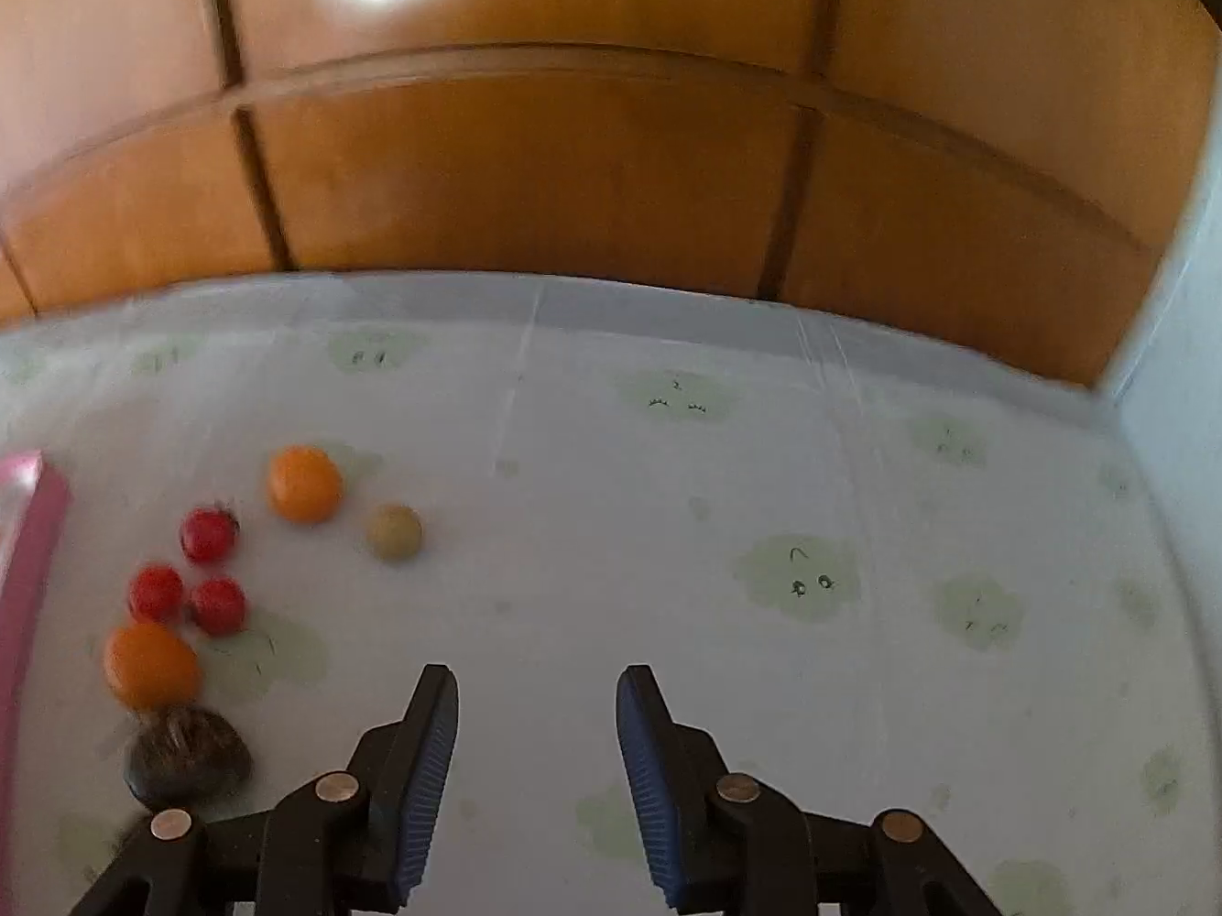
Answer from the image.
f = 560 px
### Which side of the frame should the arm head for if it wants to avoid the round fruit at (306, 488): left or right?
Right

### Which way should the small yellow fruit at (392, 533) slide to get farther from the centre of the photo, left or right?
Left

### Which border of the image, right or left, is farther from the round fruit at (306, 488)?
Right

